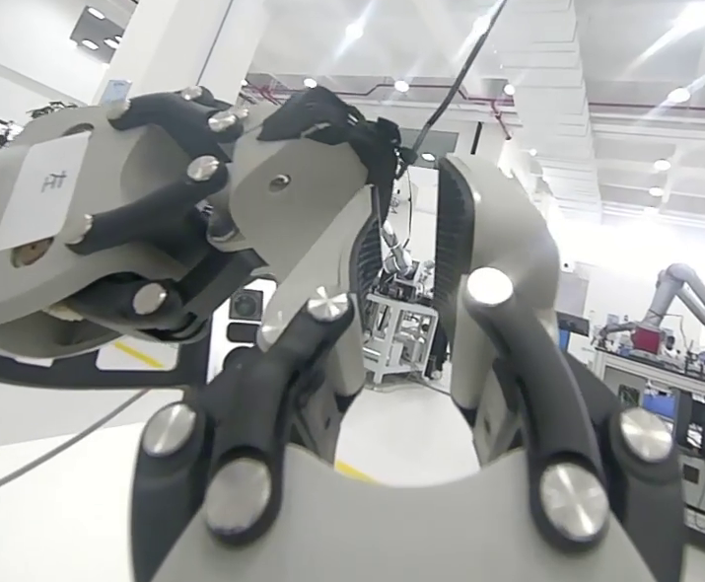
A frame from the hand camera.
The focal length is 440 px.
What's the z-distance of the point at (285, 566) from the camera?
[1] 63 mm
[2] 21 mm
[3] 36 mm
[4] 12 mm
[1] 63 mm
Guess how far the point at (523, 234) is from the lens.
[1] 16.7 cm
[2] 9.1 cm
[2] 9.1 cm
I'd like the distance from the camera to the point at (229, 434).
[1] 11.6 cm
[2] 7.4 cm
[2] 7.4 cm
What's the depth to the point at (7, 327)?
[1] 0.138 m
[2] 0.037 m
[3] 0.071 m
[1] 0.138 m
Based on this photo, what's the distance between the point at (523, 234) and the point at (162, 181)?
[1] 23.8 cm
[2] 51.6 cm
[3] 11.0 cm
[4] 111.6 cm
[3] 11.0 cm
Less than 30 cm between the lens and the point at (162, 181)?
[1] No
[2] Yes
[2] Yes
